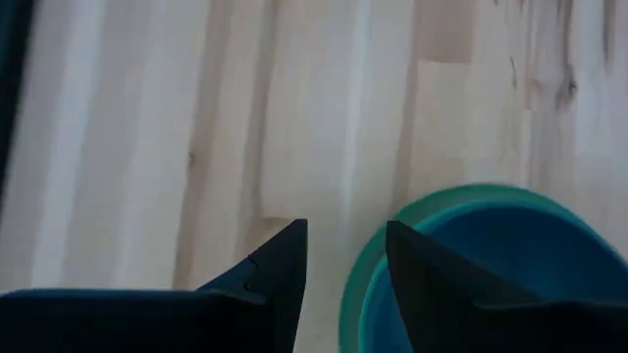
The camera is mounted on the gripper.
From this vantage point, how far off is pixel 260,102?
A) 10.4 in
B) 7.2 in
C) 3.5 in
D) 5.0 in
A) 10.4 in
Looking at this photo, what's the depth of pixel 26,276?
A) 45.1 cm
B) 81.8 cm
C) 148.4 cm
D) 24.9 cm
D) 24.9 cm
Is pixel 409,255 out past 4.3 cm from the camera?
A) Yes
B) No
A) Yes
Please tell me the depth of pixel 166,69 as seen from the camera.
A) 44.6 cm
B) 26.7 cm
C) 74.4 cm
B) 26.7 cm
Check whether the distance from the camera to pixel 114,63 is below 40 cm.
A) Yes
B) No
A) Yes
